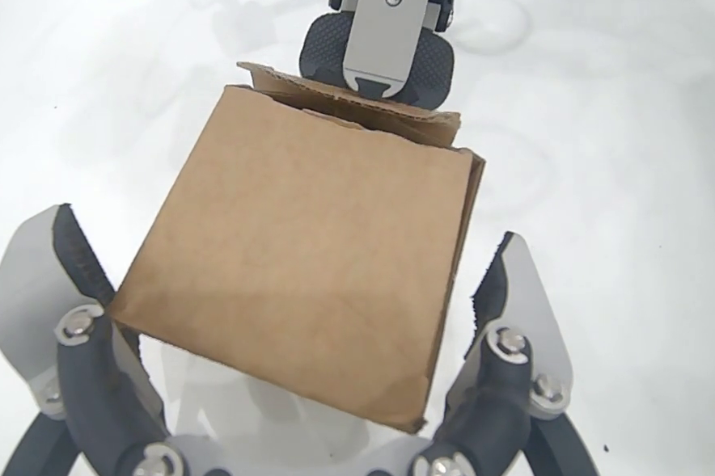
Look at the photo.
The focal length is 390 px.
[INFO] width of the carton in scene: 82 millimeters
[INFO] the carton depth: 115 millimeters
